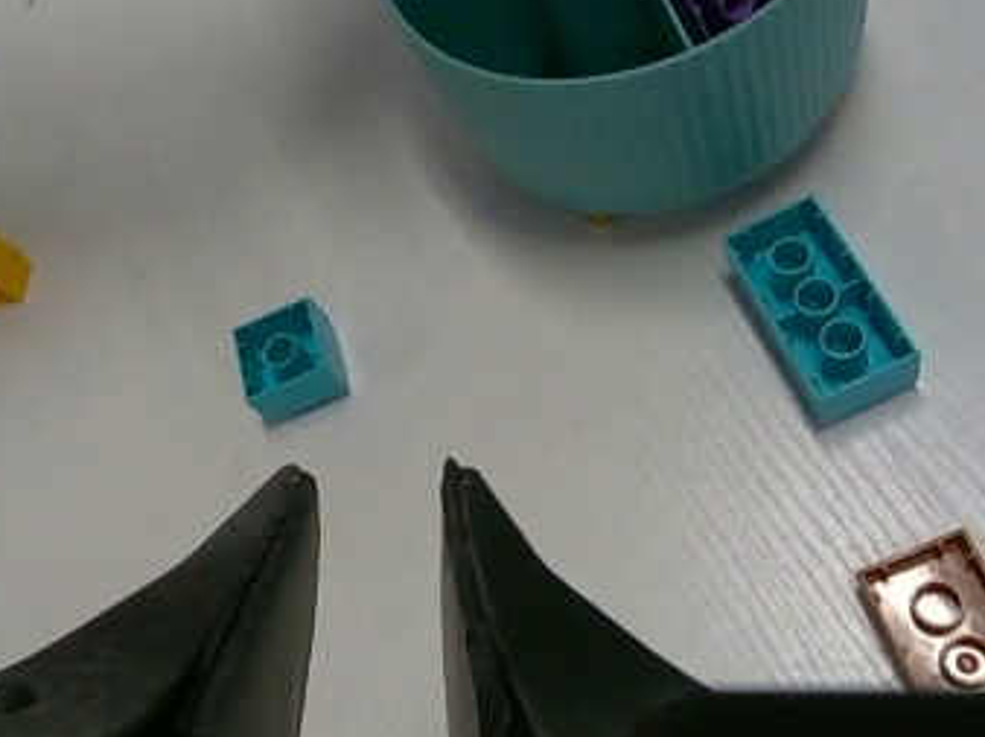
From the camera's own point of view, is the small teal lego at column 829, row 327 toward its left or right?
=> Right.
In the camera image, does the small teal lego at column 829, row 327 fail to be on the gripper's left?
=> Yes.
